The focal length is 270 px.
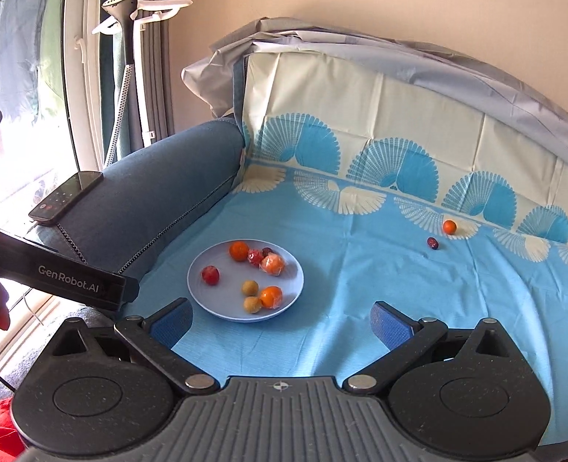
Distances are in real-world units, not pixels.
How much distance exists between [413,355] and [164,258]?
508 millimetres

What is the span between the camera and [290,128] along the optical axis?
29.94 inches

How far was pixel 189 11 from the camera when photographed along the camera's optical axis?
2.654ft

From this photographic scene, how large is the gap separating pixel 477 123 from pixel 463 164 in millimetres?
131

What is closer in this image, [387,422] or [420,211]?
[387,422]

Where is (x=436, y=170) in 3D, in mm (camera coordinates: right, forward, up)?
(437, 690, 173)

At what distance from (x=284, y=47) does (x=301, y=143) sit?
0.982ft

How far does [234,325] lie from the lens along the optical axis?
0.40 meters

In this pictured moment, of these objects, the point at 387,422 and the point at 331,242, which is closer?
the point at 387,422

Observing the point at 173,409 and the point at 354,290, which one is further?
the point at 354,290

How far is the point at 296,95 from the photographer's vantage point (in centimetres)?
72.3

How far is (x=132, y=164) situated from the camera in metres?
0.49

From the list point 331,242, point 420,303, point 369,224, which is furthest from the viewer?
point 369,224

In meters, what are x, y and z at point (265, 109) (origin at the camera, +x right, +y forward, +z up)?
(-0.052, 0.757, 0.356)

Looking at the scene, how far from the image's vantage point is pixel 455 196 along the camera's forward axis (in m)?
0.70

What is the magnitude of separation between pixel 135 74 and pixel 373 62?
0.75 m

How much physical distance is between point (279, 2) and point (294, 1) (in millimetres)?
55

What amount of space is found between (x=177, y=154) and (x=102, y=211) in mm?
251

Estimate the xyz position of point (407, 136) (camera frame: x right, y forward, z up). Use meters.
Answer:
(0.343, 0.681, 0.265)

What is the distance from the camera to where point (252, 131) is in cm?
79.0

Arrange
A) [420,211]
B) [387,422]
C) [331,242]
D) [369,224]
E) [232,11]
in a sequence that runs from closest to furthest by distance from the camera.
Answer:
[387,422] → [331,242] → [369,224] → [420,211] → [232,11]

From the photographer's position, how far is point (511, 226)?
2.153 feet

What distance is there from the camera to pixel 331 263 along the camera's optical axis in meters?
0.53
